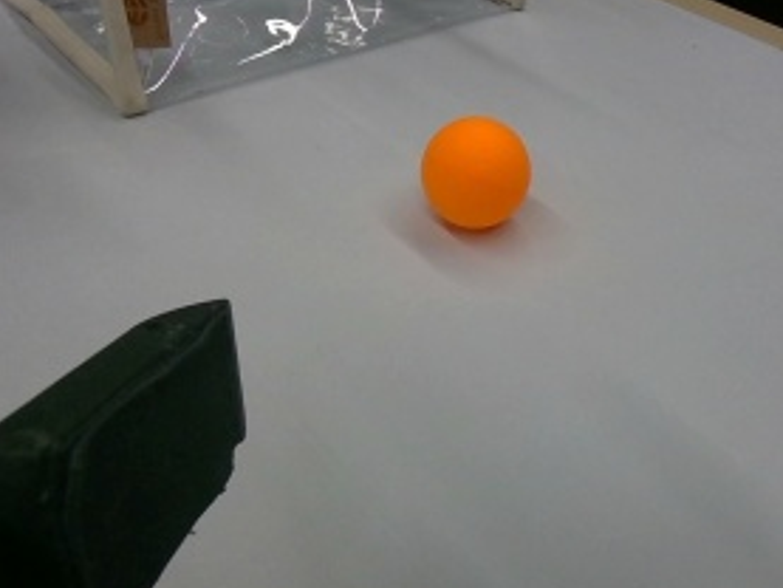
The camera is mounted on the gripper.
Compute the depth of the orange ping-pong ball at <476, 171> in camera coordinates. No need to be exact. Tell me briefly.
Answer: The range from the camera to the orange ping-pong ball at <476, 171> is 0.21 m.
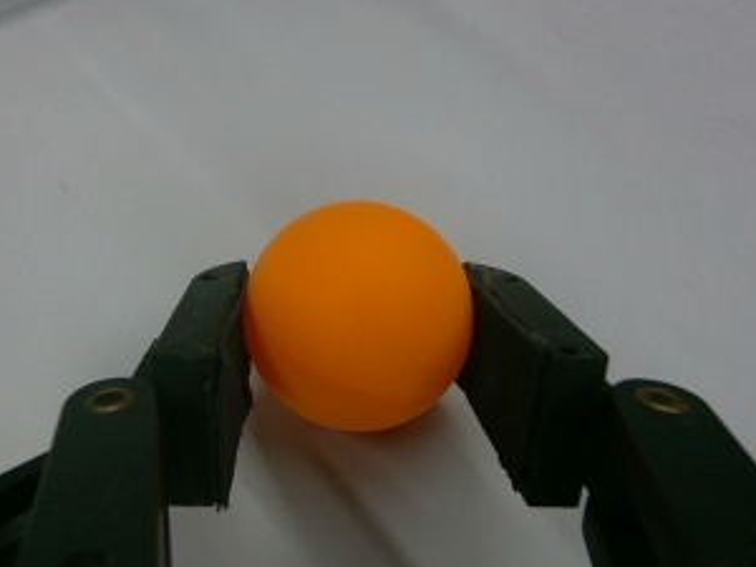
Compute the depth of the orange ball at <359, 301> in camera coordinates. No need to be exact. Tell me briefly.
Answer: The range from the camera to the orange ball at <359, 301> is 0.07 m.
